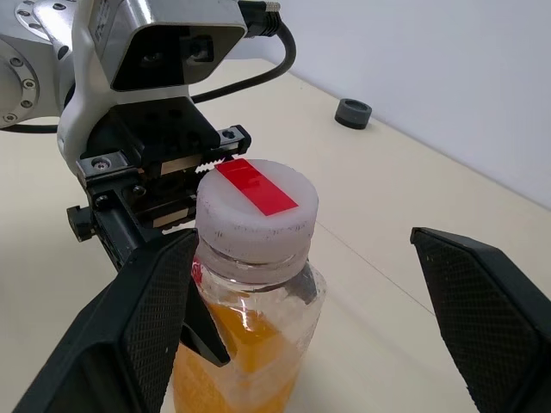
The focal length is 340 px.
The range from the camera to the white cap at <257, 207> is 11cm.
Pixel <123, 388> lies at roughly 6cm from the camera.
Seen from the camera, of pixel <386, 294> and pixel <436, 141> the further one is pixel <436, 141>.
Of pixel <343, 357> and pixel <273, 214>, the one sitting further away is pixel <343, 357>.
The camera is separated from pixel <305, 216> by 11cm.
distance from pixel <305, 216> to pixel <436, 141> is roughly 61cm
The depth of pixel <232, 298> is 12cm.
